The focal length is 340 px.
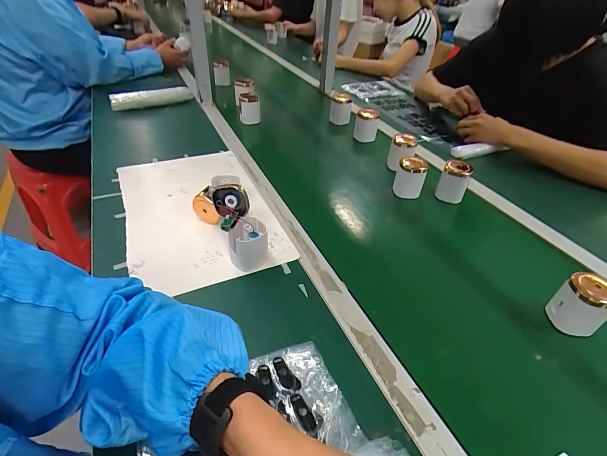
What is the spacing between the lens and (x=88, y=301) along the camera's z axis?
30.5 centimetres

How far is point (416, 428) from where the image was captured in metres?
0.358

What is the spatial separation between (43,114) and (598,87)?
1.656m

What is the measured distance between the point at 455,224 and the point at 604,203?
1.292 feet

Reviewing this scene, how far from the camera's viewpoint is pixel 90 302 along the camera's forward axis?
0.306 meters

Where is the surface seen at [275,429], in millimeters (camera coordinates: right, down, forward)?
(-17, 123, 206)

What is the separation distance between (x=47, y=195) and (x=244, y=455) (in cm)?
148.7

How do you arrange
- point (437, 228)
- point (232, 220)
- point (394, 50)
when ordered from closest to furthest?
point (232, 220), point (437, 228), point (394, 50)

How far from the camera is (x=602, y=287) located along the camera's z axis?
44.0 cm

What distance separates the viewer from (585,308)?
0.456 meters

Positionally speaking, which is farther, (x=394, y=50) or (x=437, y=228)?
(x=394, y=50)

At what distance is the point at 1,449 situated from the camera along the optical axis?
0.243 m

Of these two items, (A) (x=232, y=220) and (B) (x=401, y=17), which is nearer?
(A) (x=232, y=220)

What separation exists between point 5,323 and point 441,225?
0.691 meters

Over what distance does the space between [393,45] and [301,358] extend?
4.853ft

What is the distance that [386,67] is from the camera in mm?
1380

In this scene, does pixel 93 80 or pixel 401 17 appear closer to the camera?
pixel 93 80

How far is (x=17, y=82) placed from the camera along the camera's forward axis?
1081 mm

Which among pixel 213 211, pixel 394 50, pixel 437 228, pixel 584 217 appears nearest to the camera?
pixel 213 211

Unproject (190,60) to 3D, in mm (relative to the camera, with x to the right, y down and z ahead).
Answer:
(-485, -717, 1442)

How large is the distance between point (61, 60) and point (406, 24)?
4.133ft

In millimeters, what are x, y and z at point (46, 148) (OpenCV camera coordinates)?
(-914, -281, 1194)

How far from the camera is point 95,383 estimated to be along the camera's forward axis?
0.937 feet
